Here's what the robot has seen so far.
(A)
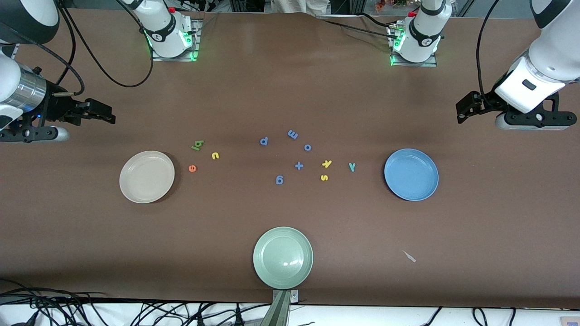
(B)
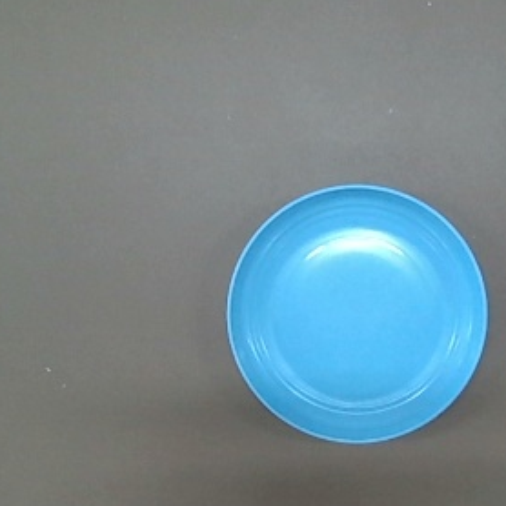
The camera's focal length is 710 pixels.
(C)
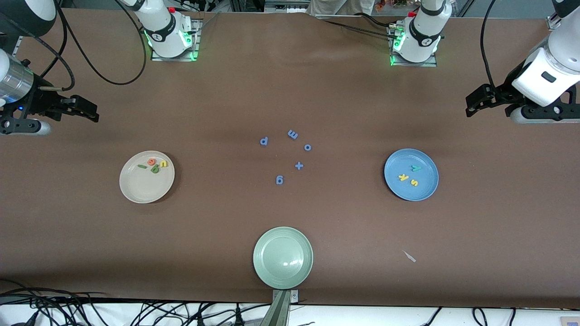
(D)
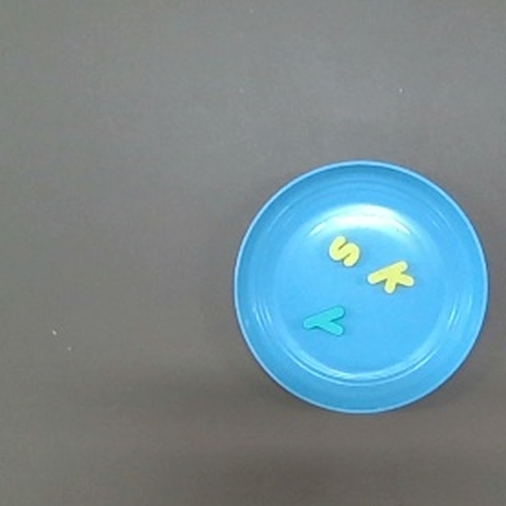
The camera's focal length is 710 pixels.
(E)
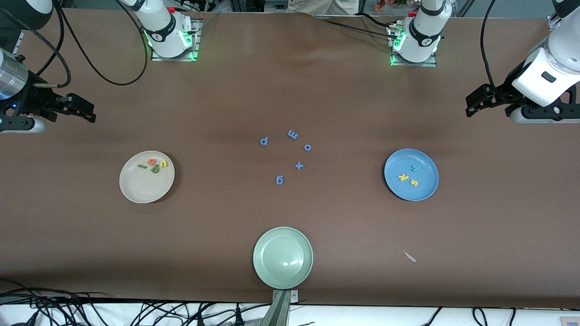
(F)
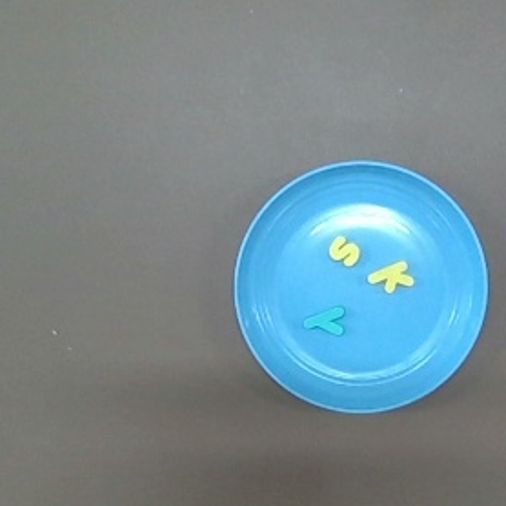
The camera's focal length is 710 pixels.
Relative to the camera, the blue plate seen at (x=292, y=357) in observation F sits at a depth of 57.1 cm.
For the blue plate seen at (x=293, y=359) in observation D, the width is 19.9 cm.
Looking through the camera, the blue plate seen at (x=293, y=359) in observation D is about 57.1 cm away.
